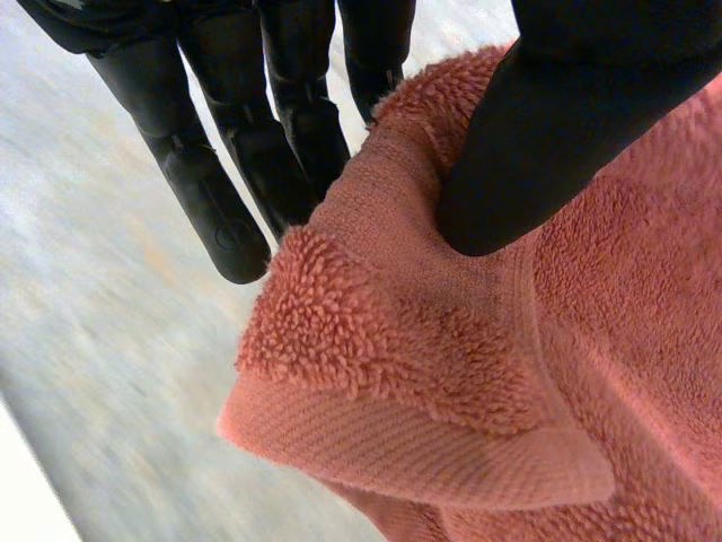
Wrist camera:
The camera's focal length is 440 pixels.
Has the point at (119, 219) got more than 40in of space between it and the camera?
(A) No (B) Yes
A
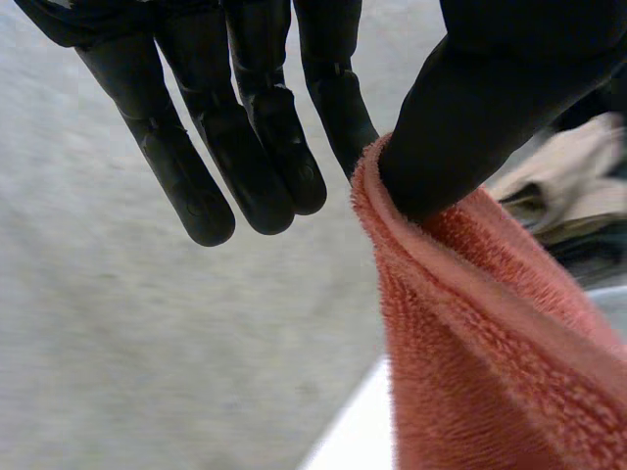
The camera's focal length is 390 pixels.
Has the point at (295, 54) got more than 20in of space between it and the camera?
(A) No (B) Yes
B
